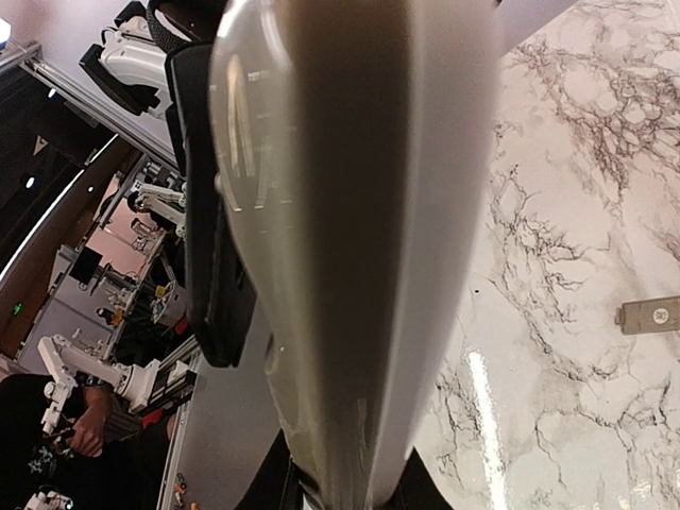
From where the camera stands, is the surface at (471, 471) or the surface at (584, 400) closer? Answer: surface at (584, 400)
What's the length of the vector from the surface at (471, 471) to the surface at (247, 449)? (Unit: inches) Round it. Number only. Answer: 13
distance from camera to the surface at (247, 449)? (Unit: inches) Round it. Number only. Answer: 18
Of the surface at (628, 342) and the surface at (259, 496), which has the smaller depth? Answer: surface at (259, 496)
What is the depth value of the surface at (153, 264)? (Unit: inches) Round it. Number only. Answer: 131
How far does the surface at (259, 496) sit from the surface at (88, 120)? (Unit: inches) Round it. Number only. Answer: 40
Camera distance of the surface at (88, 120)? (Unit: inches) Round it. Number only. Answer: 30
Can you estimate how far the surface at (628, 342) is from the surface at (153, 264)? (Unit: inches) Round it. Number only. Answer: 146
